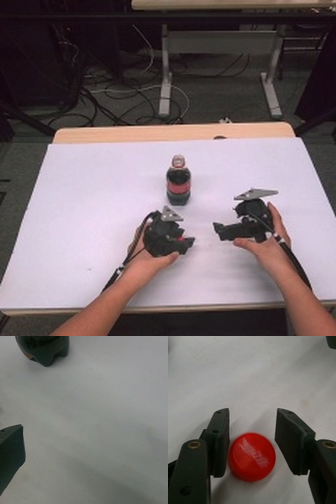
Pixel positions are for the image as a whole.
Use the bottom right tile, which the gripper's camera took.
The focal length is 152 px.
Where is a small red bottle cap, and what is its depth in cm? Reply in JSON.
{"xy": [252, 457], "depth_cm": 8.2}
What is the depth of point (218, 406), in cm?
11.9
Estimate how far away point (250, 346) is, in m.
0.15
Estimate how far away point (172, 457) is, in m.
0.10
